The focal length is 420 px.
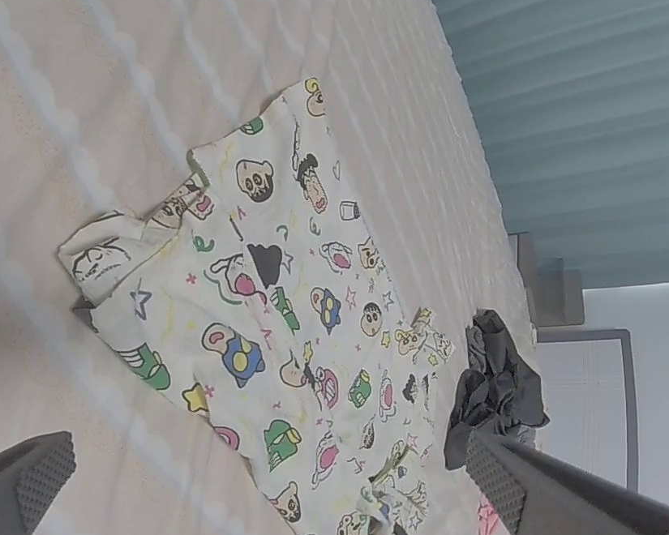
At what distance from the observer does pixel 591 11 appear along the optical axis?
1172 mm

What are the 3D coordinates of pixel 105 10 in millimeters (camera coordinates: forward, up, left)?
(238, 183, 159)

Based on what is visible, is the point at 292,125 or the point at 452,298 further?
the point at 452,298

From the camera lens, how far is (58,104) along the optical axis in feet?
0.688

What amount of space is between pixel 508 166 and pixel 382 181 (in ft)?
4.369

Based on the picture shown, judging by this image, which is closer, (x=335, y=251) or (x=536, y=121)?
(x=335, y=251)

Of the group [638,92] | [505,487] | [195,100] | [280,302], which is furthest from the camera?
[638,92]

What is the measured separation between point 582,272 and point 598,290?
0.153 m

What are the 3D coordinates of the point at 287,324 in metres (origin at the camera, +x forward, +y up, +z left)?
(0.338, -0.047, 0.037)

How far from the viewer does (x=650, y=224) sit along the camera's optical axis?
5.435 feet

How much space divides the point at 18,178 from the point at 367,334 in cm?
40.4

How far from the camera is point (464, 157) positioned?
3.574 ft

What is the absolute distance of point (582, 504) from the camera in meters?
0.061

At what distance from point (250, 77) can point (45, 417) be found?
0.330 m

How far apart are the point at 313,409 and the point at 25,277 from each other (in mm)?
259

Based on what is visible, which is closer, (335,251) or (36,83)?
(36,83)

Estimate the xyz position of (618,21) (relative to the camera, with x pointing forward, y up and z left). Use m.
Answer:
(1.160, 0.796, -0.989)

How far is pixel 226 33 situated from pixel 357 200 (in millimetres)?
263

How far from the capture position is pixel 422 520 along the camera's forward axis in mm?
605

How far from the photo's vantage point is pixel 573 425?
61.15 inches

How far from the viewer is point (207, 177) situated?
0.302 meters

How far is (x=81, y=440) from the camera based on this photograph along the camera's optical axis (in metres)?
0.208

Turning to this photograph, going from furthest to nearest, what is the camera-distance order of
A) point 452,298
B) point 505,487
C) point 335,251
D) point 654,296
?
point 654,296
point 452,298
point 335,251
point 505,487
